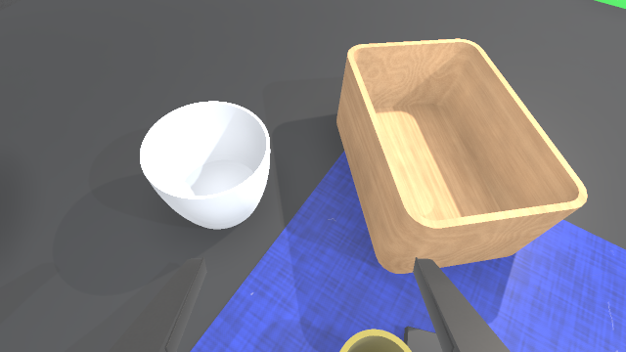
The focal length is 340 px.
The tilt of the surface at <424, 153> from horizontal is 0°.
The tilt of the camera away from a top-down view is 35°.
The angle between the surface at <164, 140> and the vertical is 4°.
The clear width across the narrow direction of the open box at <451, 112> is 5 inches.
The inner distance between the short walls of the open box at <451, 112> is 7 inches.
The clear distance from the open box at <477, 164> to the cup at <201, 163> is 3 inches.
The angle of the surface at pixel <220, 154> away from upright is 18°.
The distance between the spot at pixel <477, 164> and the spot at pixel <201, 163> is 11 inches.
